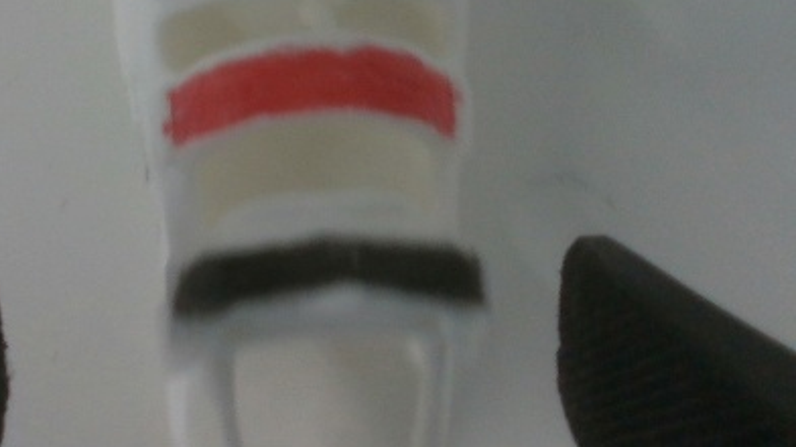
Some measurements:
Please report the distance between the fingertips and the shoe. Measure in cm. Around 2.8cm
